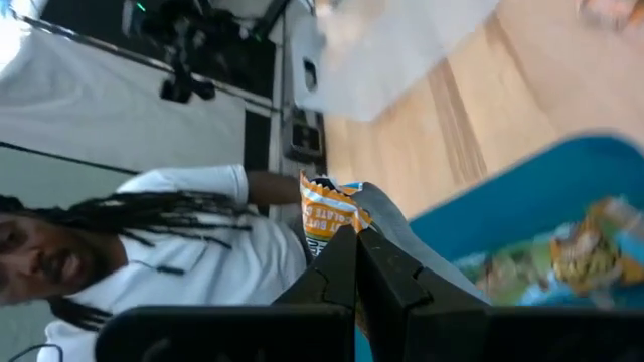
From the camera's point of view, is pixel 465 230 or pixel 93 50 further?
pixel 93 50

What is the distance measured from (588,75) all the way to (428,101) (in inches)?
4.73

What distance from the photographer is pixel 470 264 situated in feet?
0.69

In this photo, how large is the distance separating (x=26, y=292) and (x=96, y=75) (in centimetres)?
198.1

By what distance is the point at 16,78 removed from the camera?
6.039 feet

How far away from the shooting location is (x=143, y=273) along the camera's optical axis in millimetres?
657

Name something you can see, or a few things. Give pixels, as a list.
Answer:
- silvery-teal wrapped granola bar (337, 223)

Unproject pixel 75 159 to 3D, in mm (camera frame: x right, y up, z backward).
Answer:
(-1413, 137, -1842)

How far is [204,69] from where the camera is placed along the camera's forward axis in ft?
2.12

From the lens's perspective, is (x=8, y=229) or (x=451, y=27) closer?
(x=451, y=27)

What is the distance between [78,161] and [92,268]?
5.123 ft

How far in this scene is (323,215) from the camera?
11.5 cm

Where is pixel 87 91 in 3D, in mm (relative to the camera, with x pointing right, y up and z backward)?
(-1481, 578, -2021)

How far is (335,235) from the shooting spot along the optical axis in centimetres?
9.5

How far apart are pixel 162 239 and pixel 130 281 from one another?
98 millimetres

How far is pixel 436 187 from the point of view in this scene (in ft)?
0.88

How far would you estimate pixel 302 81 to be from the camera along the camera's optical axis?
1.166ft

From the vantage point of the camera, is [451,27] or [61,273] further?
[61,273]
